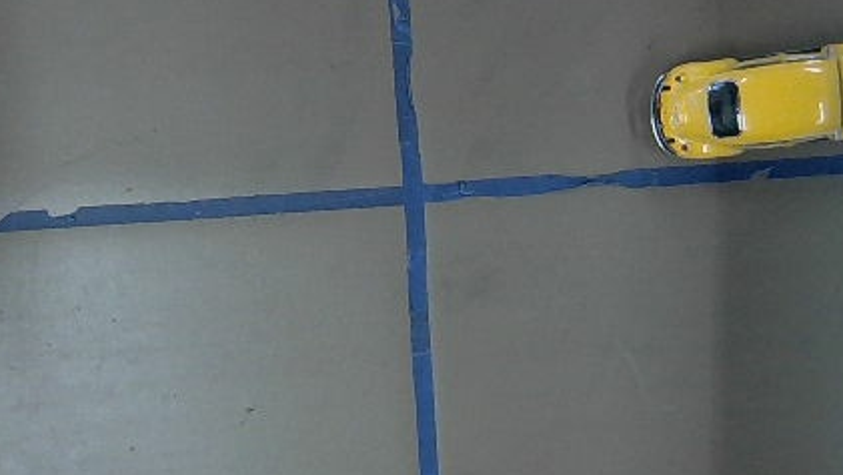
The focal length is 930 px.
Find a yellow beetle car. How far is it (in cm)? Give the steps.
Position in the image: (715, 109)
Opposite edges: (774, 58), (785, 145)
Apparent span = sqrt((785 - 774)^2 + (145 - 58)^2) = 88 px
Real span ≈ 4.2 cm
Distance from the camera = focal length * real span / apparent span = 930 * 4.2 / 88 = 44.4 cm
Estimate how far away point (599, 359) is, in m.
0.49
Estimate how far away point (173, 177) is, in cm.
48.2
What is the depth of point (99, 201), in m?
0.48
